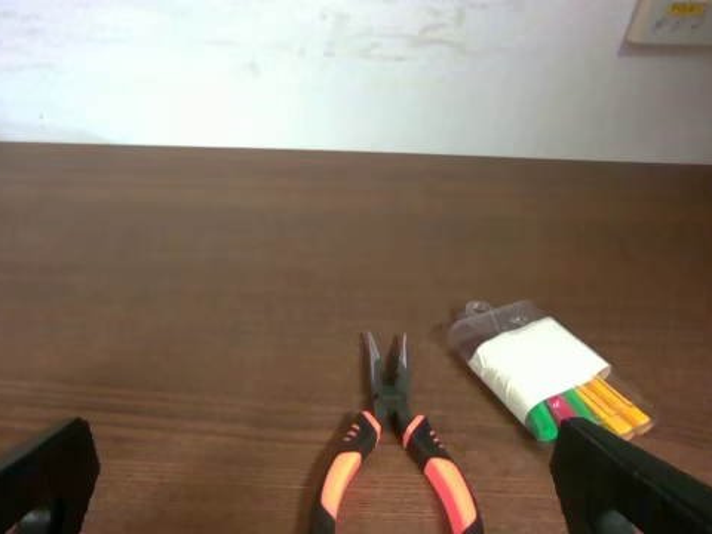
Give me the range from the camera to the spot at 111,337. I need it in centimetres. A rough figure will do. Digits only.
33
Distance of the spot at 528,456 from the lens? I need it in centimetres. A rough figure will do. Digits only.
28
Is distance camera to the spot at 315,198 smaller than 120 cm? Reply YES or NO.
YES
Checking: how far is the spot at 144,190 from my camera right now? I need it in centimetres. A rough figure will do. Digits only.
50
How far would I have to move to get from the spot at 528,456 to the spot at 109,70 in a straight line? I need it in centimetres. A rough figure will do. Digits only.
57
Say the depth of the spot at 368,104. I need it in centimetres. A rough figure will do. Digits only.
58
